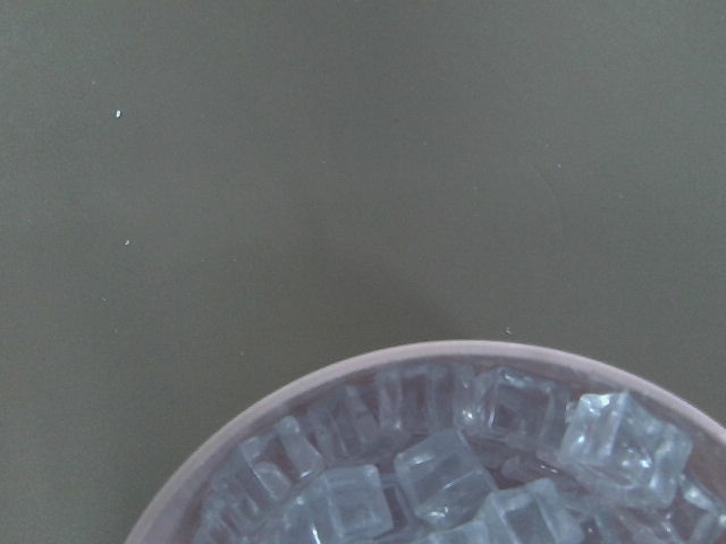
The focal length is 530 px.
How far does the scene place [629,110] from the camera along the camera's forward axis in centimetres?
23.6

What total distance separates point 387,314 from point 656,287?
4.63 inches

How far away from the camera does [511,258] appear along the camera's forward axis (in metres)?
0.23

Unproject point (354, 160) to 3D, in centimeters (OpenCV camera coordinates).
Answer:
(-0.4, -5.2, 23.9)

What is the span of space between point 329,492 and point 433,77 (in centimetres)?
18.1

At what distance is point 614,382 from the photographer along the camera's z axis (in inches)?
6.05

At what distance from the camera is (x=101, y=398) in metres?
0.23

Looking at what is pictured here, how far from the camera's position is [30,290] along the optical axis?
0.24m

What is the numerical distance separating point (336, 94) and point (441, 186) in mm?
64

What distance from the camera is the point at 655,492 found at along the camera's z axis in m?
0.15

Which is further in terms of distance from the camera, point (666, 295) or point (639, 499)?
point (666, 295)

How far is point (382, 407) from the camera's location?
0.16m

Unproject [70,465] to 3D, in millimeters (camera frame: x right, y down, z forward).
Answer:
(-130, 84, 233)

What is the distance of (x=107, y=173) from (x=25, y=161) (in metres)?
0.04

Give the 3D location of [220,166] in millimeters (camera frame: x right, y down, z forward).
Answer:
(-65, -50, 241)

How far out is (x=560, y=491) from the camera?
0.512 ft

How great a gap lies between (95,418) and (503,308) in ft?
0.61

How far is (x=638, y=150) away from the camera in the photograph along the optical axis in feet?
0.77

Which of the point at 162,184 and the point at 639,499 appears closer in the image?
the point at 639,499

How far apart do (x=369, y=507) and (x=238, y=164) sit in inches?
6.18
